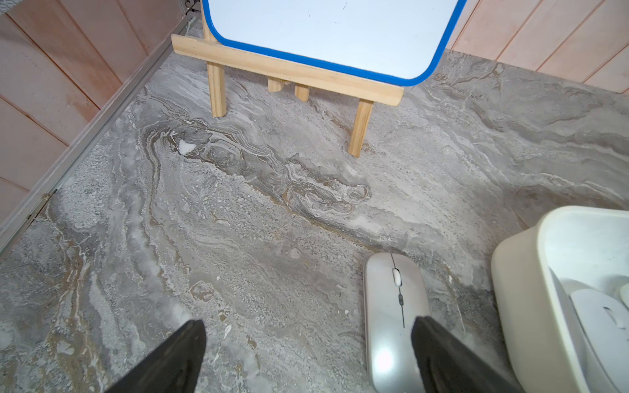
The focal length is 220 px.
Query: How far is the silver mouse at (395, 307) laterally from where the fingertips are? Give it in cm. Positive means right.
Result: +7.2
Query: does the wooden easel at (289, 72) fall within 30 cm of gripper tips
True or false?
Result: True.
Query: What is the forward (approach-axis) distance from the jaw tips to the silver mouse at (395, 307)? Give it in cm.
Result: 6.5
